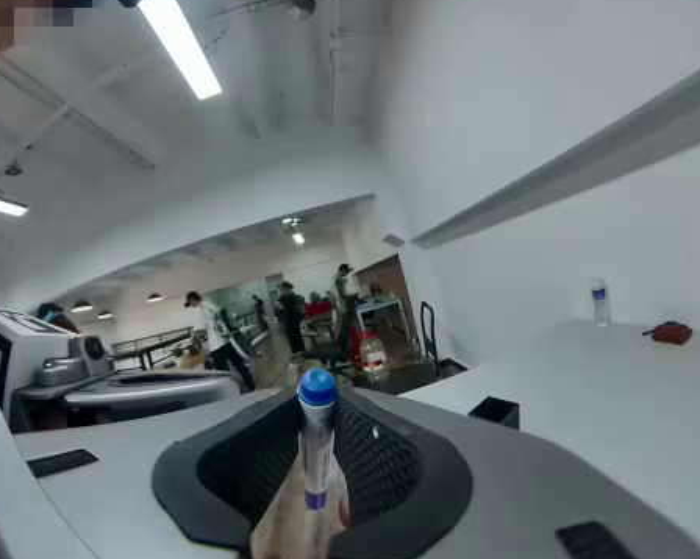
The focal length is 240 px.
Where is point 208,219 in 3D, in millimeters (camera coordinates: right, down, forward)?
(-1574, -686, 2302)

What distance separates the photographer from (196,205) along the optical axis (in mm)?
2287

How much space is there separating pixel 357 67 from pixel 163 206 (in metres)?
2.624

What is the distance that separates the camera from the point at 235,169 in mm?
2339

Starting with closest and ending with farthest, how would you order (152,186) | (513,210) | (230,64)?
(513,210), (230,64), (152,186)

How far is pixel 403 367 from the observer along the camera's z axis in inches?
93.23

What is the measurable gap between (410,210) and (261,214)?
1.527 meters

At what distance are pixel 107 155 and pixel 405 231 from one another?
3.633 m

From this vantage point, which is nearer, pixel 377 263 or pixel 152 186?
pixel 152 186

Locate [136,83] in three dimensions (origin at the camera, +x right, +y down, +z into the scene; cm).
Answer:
(-173.0, -170.0, 113.0)

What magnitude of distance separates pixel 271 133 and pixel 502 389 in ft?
9.924

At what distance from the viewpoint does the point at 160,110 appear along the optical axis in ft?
5.024

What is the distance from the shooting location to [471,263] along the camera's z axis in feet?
5.773

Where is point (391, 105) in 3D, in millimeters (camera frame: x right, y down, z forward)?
(395, -1461, 1740)

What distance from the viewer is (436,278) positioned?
2.415 metres

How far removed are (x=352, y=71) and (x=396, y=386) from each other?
287.7cm

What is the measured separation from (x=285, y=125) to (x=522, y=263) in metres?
2.697

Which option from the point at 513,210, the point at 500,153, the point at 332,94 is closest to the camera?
the point at 500,153

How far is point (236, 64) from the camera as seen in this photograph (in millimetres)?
1401

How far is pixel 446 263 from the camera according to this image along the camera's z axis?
213.2 centimetres

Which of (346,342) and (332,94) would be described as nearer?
(332,94)

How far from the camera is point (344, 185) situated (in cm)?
246.5

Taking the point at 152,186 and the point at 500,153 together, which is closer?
the point at 500,153
